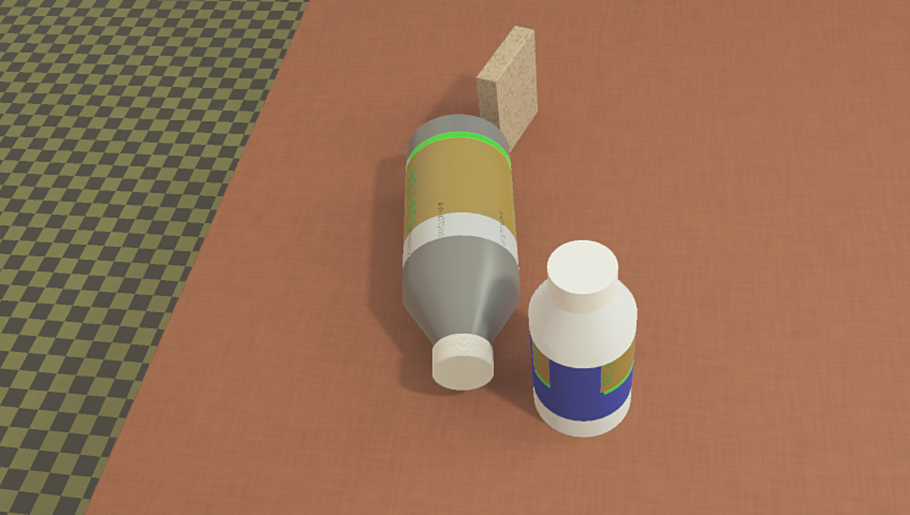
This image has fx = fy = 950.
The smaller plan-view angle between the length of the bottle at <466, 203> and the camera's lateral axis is 89 degrees.
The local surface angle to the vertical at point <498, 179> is 39 degrees.
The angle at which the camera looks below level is 49 degrees.
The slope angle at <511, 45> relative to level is 0 degrees.
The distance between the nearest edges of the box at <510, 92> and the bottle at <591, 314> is 15 cm.
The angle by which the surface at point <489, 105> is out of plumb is 0 degrees.
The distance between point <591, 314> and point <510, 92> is 21 cm.
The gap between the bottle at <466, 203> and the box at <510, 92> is 2 cm.
